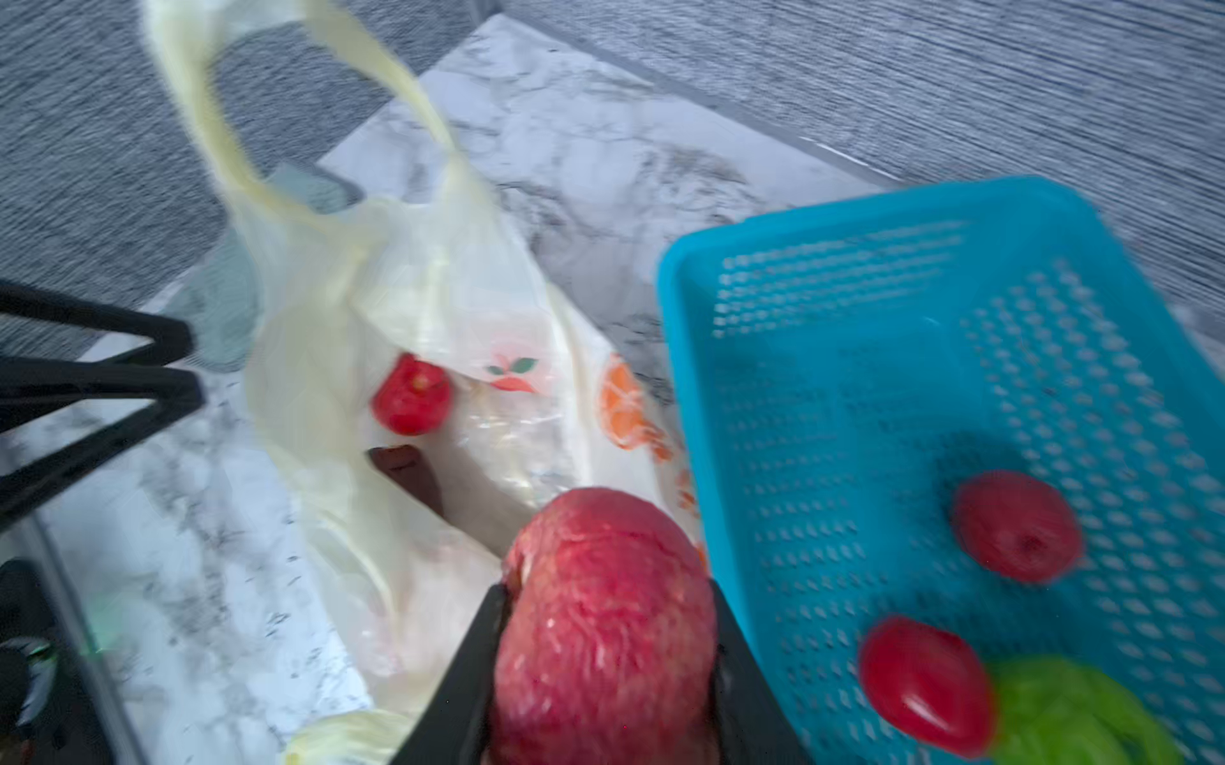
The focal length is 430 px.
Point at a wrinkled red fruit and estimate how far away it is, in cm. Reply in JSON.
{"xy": [1014, 519], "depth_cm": 24.9}
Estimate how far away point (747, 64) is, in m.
0.437
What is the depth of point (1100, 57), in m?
0.281
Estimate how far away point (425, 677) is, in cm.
24.4
